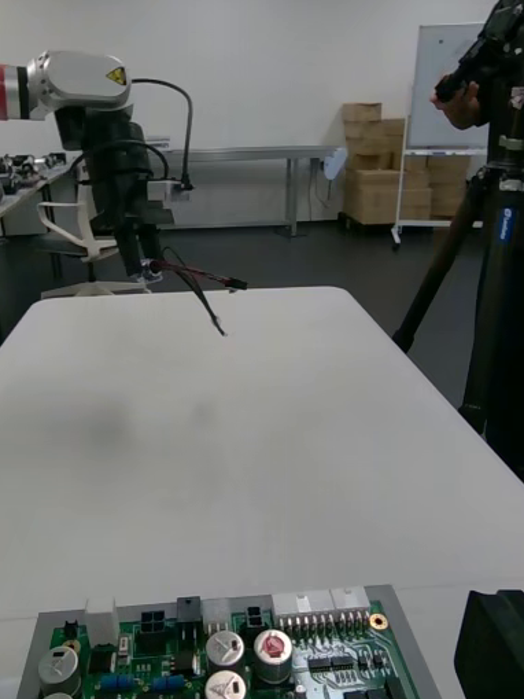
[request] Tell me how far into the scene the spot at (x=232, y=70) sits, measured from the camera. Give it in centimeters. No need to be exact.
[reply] 457 cm
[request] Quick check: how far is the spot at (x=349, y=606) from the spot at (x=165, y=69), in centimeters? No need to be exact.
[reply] 497 cm
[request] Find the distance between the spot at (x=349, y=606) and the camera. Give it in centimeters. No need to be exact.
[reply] 28 cm
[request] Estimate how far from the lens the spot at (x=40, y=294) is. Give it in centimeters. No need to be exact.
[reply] 358 cm
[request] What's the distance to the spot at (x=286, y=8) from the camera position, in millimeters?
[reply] 4457 mm
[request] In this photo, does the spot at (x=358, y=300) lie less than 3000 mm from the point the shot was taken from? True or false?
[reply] false
